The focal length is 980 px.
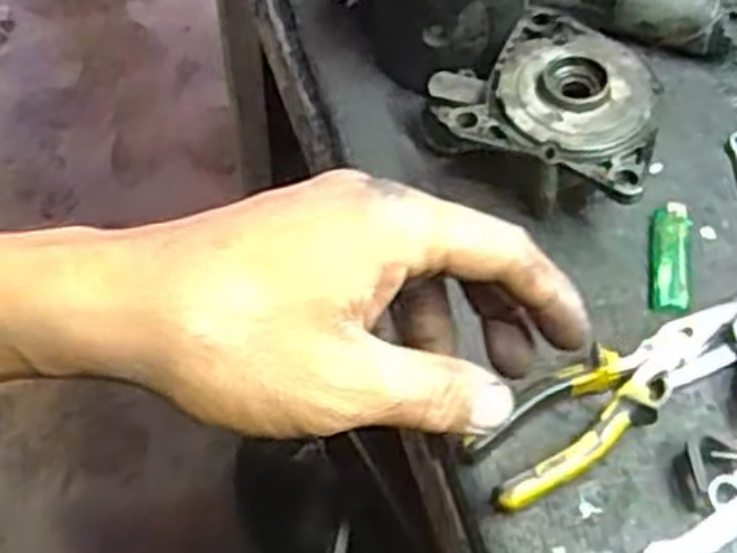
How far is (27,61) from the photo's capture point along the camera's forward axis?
1.910 m

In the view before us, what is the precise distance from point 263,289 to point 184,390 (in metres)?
0.035

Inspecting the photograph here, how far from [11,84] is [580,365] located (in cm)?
160.7

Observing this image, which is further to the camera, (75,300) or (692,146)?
(692,146)

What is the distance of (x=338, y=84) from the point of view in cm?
72.4

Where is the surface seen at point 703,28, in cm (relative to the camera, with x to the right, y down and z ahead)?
(24.0, -17.7, 68.3)

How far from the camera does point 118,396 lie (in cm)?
160.3

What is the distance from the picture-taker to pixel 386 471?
1063mm

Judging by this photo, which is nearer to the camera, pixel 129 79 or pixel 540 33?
pixel 540 33

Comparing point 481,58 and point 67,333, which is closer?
point 67,333

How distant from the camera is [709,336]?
22.60 inches

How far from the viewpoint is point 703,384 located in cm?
57.0

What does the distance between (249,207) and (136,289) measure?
0.043 m

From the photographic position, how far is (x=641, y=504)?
21.22 inches

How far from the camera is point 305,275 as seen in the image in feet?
0.907

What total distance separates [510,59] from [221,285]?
16.27 inches

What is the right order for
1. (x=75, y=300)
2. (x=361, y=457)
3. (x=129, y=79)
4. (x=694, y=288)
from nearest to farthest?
(x=75, y=300) → (x=694, y=288) → (x=361, y=457) → (x=129, y=79)

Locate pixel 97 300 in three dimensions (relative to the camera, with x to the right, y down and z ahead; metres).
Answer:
(-0.073, 0.006, 0.271)

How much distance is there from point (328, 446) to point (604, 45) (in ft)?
1.930

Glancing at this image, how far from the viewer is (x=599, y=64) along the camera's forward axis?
612 mm

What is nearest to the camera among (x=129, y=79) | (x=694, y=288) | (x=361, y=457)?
(x=694, y=288)

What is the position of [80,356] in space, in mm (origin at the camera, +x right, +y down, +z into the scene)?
(-79, 21, 277)

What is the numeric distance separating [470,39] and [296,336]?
0.430 m
